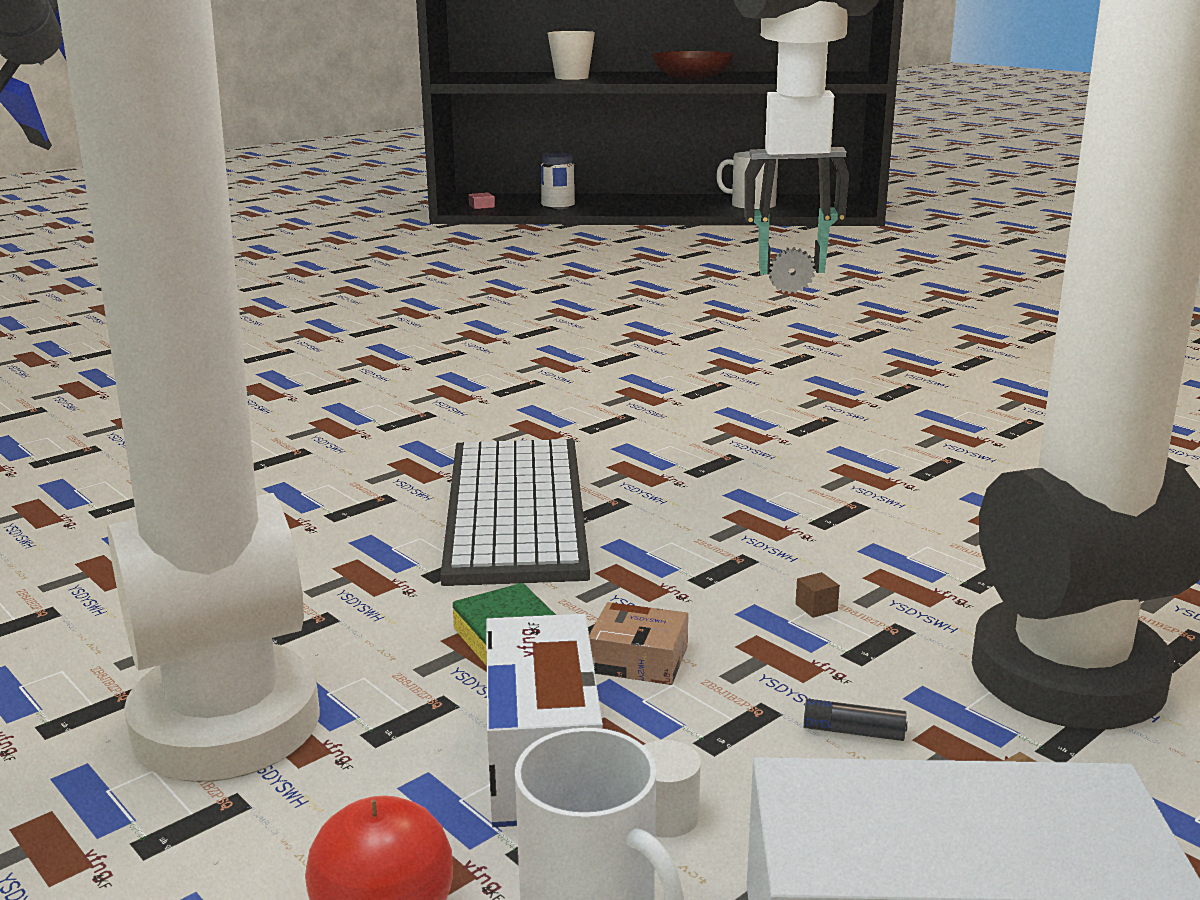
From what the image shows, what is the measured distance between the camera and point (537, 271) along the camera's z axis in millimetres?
2077

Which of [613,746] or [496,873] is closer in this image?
[613,746]

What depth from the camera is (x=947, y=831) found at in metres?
0.636

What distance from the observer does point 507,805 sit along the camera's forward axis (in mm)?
773

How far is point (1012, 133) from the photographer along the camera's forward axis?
11.446ft

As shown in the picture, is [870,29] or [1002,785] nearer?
[1002,785]

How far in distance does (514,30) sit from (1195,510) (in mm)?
1966

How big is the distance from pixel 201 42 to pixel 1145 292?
1.909 ft

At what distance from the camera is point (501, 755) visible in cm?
75.8

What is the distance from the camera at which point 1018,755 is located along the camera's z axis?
78.8 cm

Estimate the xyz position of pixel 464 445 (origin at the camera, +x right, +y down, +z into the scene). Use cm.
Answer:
(-14.6, -0.5, 132.2)

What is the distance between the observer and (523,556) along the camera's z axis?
1.084m

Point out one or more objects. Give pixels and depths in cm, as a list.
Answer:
- box (639,642): 92.2 cm

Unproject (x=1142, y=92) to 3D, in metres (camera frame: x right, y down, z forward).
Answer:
(0.327, -0.215, 0.738)

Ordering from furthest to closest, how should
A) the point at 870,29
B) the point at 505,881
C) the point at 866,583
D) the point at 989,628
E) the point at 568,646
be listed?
the point at 870,29 → the point at 866,583 → the point at 989,628 → the point at 568,646 → the point at 505,881

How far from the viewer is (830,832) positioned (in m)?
0.636

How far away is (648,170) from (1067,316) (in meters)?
1.856

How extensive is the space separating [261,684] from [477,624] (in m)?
0.180
